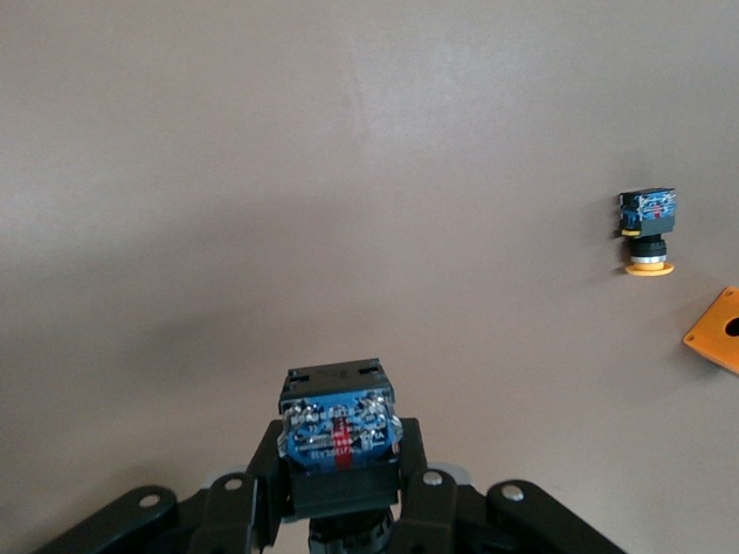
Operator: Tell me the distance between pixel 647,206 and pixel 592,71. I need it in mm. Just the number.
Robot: 126
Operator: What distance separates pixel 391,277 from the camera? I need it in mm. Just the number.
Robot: 415
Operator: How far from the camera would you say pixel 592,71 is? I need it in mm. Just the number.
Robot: 385
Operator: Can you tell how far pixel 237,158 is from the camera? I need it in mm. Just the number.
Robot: 376
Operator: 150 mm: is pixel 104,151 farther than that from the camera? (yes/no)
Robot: yes
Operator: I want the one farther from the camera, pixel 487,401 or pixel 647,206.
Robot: pixel 487,401
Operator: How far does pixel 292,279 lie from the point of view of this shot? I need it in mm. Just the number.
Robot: 407
